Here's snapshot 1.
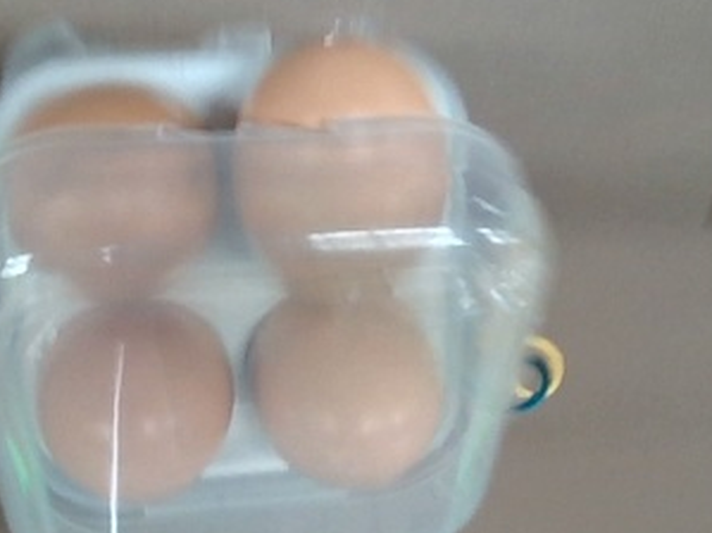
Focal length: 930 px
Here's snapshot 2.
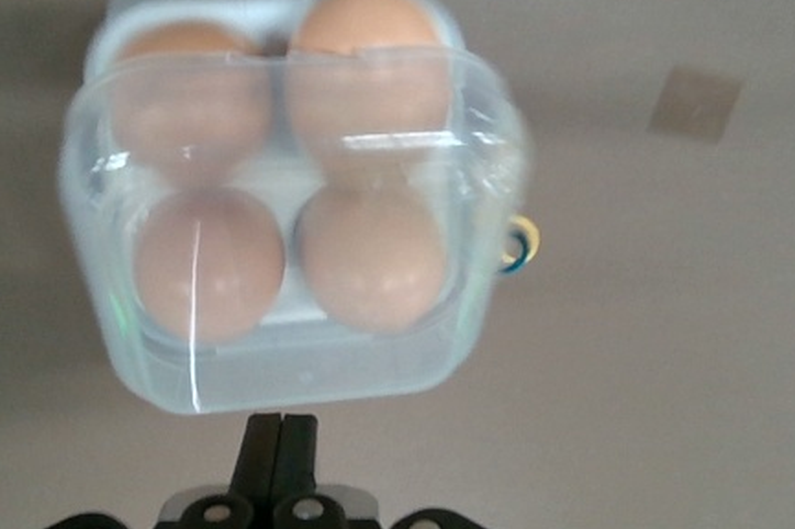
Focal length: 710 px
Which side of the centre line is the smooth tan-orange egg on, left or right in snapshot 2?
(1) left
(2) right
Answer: (1)
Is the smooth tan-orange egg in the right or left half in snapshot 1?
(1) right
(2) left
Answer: (2)
